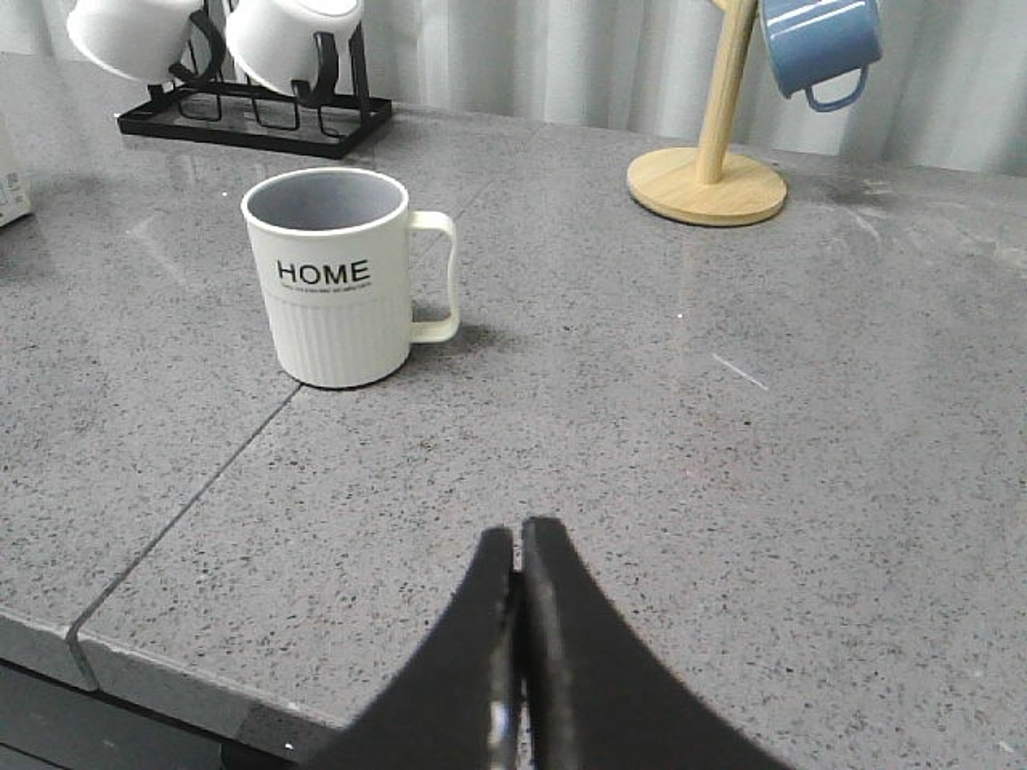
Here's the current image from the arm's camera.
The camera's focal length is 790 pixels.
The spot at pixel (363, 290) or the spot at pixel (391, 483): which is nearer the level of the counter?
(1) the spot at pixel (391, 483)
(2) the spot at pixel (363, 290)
1
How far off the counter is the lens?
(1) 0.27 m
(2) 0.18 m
1
